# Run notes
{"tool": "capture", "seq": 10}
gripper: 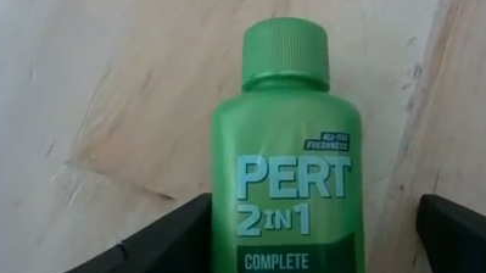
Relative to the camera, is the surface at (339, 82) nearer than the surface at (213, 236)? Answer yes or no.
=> no
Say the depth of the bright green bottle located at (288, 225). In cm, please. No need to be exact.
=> Its depth is about 8 centimetres.
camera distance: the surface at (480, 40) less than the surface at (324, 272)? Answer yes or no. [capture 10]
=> no
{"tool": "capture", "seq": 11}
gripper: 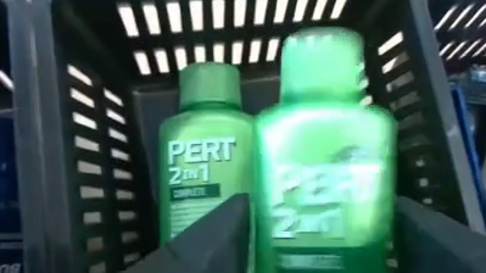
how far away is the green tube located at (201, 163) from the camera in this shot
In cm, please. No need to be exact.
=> Depth: 14 centimetres.
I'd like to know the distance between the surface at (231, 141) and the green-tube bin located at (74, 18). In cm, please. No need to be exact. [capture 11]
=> Looks like 6 centimetres.
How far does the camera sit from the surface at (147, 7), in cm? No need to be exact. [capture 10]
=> About 12 centimetres.
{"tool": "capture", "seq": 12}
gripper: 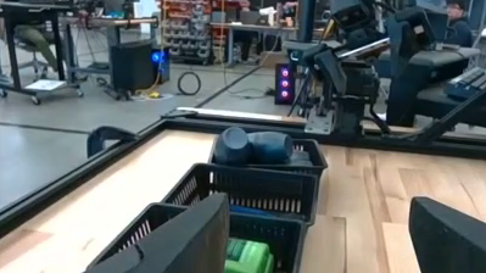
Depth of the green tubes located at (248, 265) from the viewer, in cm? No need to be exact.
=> 28 centimetres.
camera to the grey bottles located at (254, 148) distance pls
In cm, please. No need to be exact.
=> It's about 48 centimetres away.
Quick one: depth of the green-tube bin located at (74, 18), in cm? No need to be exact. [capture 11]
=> It's 12 centimetres away.
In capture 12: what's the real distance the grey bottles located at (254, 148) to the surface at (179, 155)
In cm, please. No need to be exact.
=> About 11 centimetres.
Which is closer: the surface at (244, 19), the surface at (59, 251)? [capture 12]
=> The surface at (59, 251) is nearer.
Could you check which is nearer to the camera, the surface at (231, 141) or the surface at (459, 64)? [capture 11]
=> The closer one is the surface at (231, 141).
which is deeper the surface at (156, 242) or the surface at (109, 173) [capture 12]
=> The surface at (109, 173) is the farther one.
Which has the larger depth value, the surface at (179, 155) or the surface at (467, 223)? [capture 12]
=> The surface at (179, 155) lies farther out.
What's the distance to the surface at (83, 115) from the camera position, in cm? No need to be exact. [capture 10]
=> Looks like 12 centimetres.
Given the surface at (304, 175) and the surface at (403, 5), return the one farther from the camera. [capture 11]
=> That's the surface at (403, 5).
